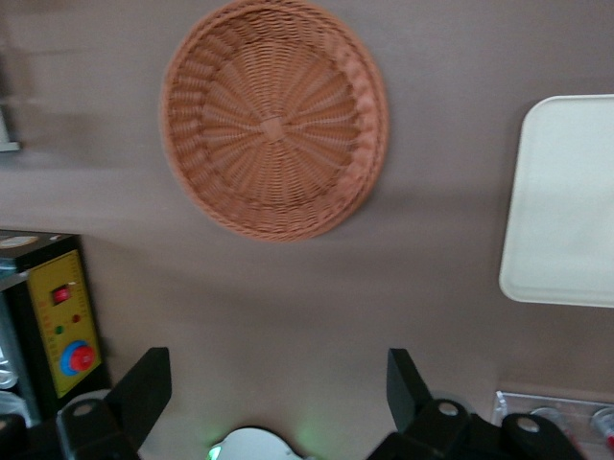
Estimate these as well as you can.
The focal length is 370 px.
(1) Depth of the spot at (474, 316) from the viewer? No need to be exact.
Solution: Somewhere near 54cm.
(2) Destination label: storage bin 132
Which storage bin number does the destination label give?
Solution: Bin 132
(3) What's the distance to the spot at (359, 96) from the camera position? No need to be exact.
Solution: About 46cm.
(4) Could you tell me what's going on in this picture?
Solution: A robot's black gripper fingers reach over a grey surface holding a round woven basket, a pale rectangular tray, a black device with a yellow panel, and a few partly visible items.
(5) Depth estimate for the basket at (274, 118), please. No need to be exact.
Solution: It's about 50cm away.
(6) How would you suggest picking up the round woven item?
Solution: Gently grip its rim.
(7) If I'm looking through this camera, how far away is the tray at (567, 201)? No need to be exact.
Solution: Its depth is about 47cm.
